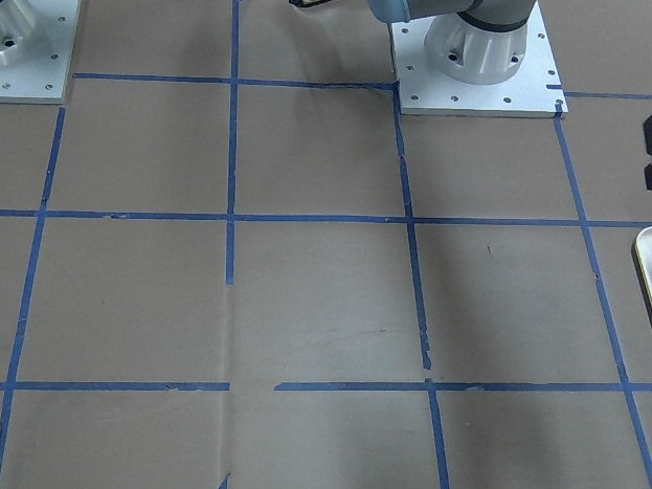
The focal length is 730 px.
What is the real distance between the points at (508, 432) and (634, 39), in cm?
72.0
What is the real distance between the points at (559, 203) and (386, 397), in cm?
38.3
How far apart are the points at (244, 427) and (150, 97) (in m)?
0.51
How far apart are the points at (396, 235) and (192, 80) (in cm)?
39.1
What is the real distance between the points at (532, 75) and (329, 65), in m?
0.31
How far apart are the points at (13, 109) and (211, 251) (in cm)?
37.2
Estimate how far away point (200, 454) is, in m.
0.81
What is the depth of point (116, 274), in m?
0.92
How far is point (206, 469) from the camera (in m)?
0.80
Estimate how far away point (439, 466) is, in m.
0.82
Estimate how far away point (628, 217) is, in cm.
99.5
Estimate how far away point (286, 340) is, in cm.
88.7
